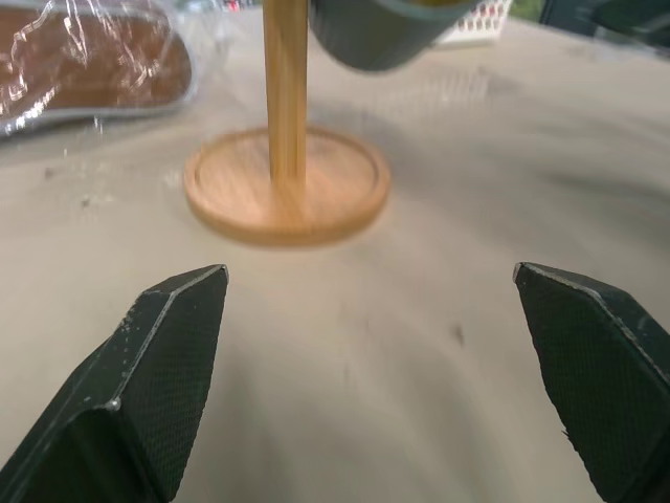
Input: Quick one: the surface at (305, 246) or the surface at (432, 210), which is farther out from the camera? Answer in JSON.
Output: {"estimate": "surface at (432, 210)"}
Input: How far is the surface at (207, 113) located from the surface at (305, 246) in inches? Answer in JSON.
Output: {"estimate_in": 7.7}
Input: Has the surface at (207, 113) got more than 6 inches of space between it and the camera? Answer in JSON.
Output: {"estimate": true}
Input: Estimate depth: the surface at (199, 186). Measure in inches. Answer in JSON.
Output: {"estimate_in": 9.4}
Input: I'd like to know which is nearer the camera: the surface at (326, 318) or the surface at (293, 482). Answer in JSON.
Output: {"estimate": "surface at (293, 482)"}
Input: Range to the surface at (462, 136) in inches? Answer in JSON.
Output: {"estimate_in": 13.1}
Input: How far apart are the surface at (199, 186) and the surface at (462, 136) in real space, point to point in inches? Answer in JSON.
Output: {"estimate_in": 8.3}
